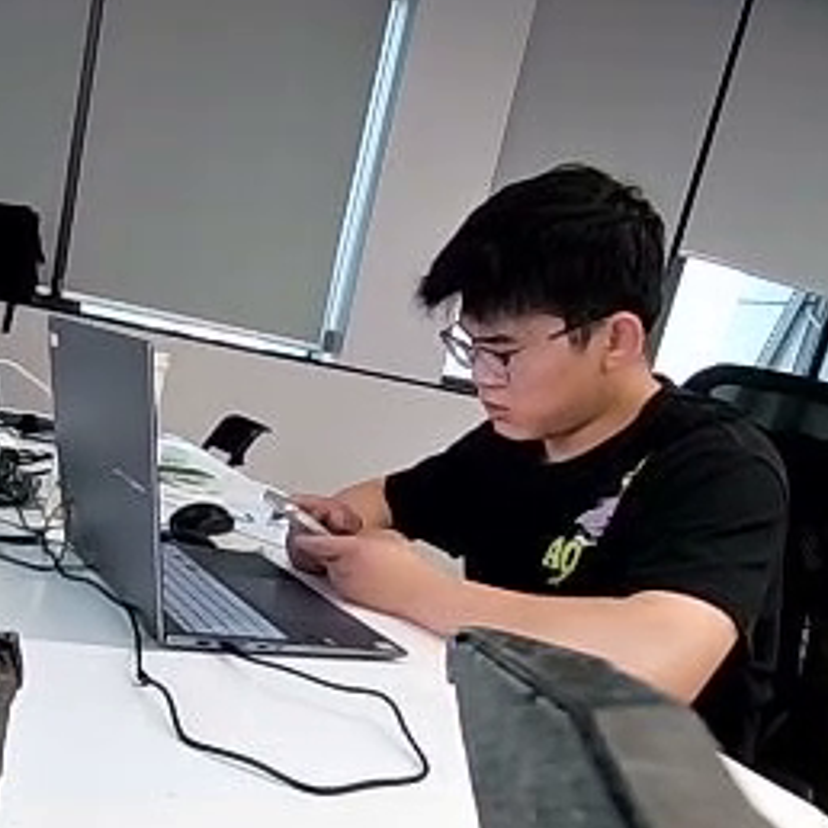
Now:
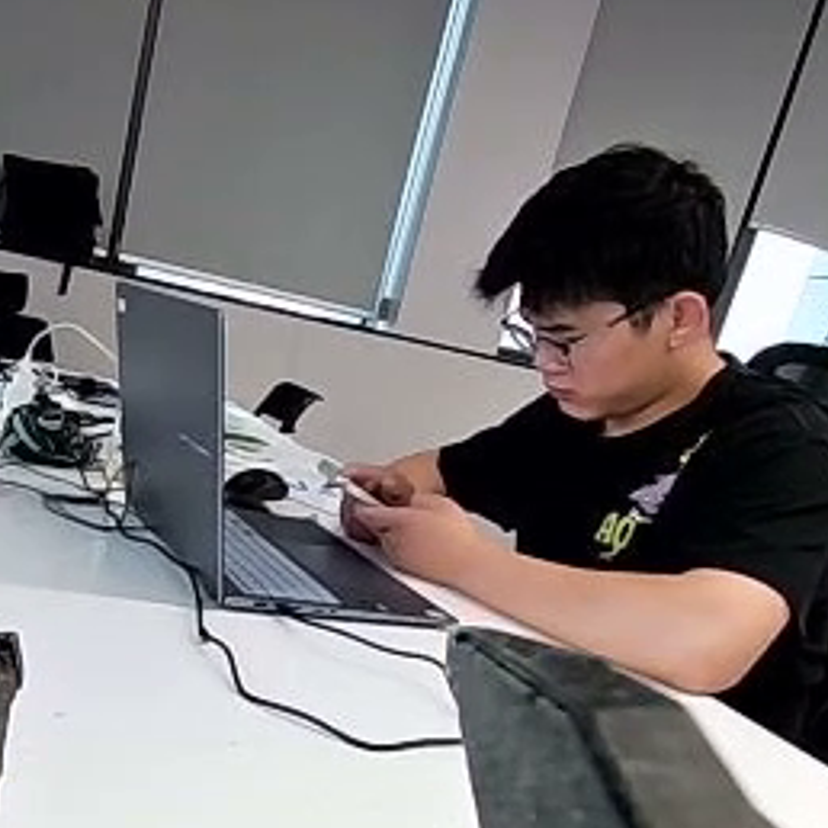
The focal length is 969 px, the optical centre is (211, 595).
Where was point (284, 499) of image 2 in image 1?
[229, 532]
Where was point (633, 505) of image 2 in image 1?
[579, 529]
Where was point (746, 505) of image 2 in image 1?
[688, 525]
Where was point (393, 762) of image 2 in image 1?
[341, 805]
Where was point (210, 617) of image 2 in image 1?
[149, 658]
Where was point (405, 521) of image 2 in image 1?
[353, 549]
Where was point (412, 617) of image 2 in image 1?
[361, 650]
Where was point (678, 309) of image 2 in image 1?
[615, 330]
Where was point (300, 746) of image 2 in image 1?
[243, 791]
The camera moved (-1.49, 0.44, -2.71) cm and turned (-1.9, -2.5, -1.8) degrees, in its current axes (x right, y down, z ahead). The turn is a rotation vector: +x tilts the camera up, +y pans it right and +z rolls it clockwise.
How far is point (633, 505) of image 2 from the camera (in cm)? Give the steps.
Same point in image 1: (579, 529)
Lens distortion: small
With the camera's turn undone = (579, 529) rotated by (1.9, 2.5, 1.8) degrees = (632, 508)
Shift in y = 508 - 505 = 3 px, too small to triangulate
Depth by eye ≈ 103.5 cm
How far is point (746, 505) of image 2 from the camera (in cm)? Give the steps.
Same point in image 1: (688, 525)
Lens distortion: small
With the camera's turn undone = (688, 525) rotated by (1.9, 2.5, 1.8) degrees = (746, 507)
Shift in y = 507 - 505 = 2 px, too small to triangulate
Depth by eye ≈ 91.2 cm
